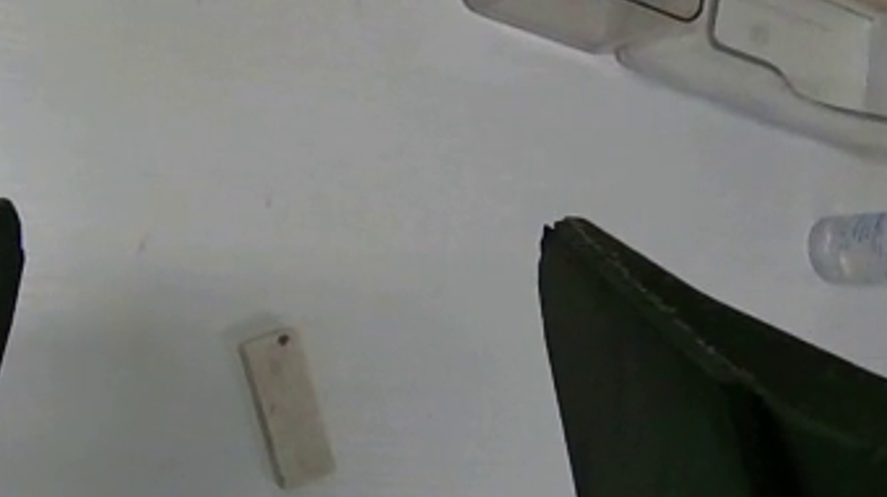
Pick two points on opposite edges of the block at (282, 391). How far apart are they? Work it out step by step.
Physical size ≈ 5.5 cm
Edges: (267, 335), (308, 483)
Size in the image = √((308 − 267)² + (483 − 335)²) = 154 px
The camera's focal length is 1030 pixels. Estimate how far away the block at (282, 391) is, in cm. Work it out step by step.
Depth = focal length × physical size / size in the image = 1030 × 5.5 / 154 = 36.8 cm
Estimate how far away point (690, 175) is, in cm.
45.9
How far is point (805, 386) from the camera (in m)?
0.083
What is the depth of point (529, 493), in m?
0.403
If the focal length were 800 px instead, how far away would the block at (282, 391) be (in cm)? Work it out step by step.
Depth = focal length × physical size / size in the image = 800 × 5.5 / 154 = 28.6 cm
